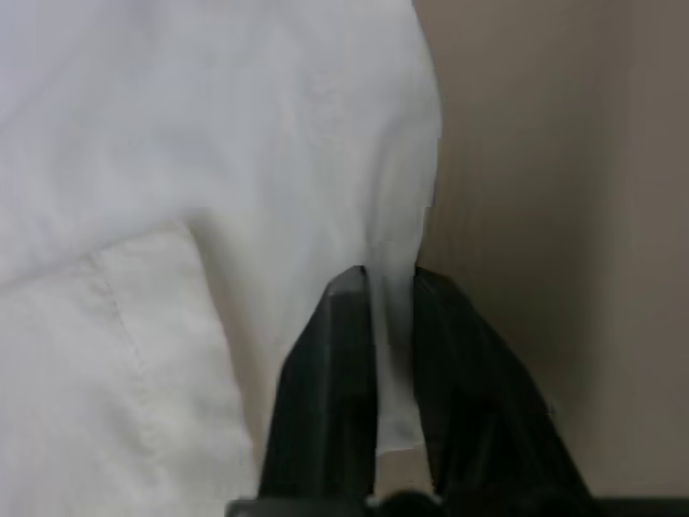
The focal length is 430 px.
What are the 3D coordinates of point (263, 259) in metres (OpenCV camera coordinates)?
(-0.020, 0.000, 0.106)

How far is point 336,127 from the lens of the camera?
10.0 cm

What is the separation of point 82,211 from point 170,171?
0.093 ft

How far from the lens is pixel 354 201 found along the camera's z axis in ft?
0.325

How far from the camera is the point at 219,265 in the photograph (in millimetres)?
107

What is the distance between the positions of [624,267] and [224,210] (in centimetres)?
9.1

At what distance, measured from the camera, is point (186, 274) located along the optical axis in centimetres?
10.7

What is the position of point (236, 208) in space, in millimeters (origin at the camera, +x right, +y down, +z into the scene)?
(-27, -13, 107)

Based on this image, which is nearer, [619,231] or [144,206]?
[619,231]

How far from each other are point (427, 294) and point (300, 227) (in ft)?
0.124

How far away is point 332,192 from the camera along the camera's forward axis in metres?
0.101

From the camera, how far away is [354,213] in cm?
9.9

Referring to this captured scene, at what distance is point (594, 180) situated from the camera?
90mm

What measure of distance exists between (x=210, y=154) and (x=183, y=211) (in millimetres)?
16

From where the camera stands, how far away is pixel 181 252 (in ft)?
0.353

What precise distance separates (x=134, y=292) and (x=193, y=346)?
2.1cm

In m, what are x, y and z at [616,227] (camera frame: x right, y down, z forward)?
(0.055, -0.006, 0.084)

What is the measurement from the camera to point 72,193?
4.58 inches
